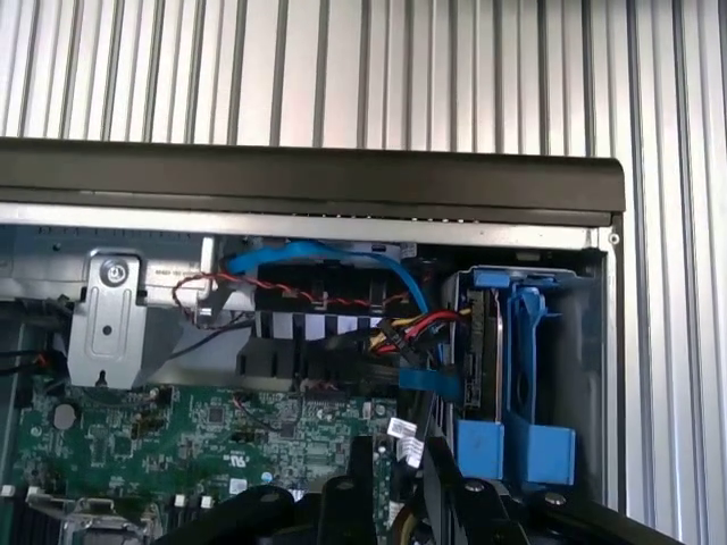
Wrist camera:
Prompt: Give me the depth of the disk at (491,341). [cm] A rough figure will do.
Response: Roughly 22 centimetres.

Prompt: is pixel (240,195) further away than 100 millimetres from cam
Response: Yes.

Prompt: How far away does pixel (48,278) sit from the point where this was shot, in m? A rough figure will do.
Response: Roughly 0.29 metres.

